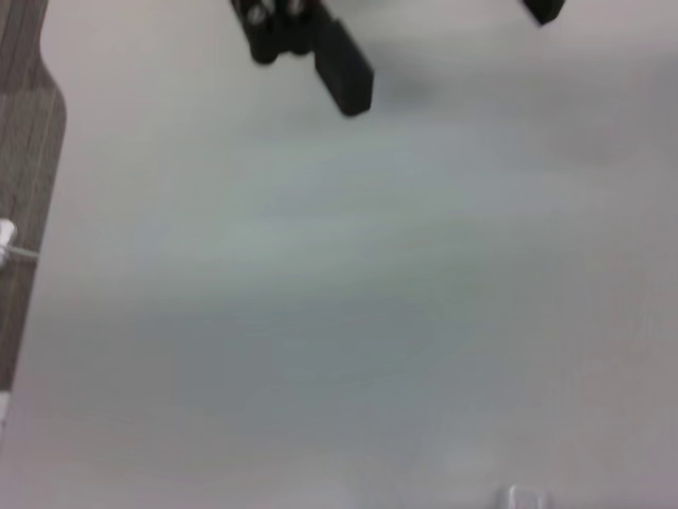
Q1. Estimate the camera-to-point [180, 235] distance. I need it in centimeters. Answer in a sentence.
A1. The depth of point [180, 235] is 26.2cm.

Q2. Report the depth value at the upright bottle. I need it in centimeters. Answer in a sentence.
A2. The camera can't see the upright bottle from here.

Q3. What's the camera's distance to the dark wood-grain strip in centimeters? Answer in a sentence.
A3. The dark wood-grain strip lies at roughly 126.9cm from the camera.

